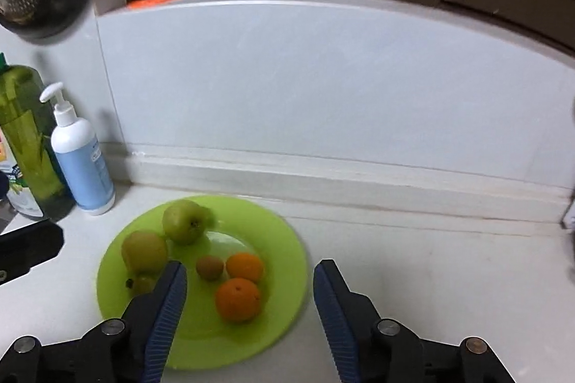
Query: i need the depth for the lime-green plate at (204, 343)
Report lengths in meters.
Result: 0.254 meters.
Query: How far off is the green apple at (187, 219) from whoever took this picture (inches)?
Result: 13.1 inches.
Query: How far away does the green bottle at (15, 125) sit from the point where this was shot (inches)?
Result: 11.7 inches.
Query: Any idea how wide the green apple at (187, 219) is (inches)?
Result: 2.0 inches.
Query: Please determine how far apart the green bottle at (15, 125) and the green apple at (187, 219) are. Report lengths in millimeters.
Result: 245 millimeters.
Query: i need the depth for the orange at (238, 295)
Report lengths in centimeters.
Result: 26.3 centimeters.
